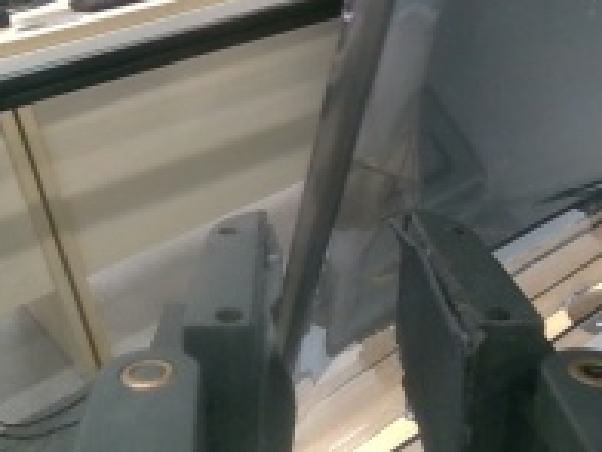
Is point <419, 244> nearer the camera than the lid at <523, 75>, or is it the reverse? point <419, 244>
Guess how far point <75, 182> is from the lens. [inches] 51.4 in
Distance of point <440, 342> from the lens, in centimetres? 8.6 cm
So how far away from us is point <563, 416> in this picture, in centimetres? 6.8 cm
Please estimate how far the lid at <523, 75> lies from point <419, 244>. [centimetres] 4.6 cm
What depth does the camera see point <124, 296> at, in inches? 67.4 in
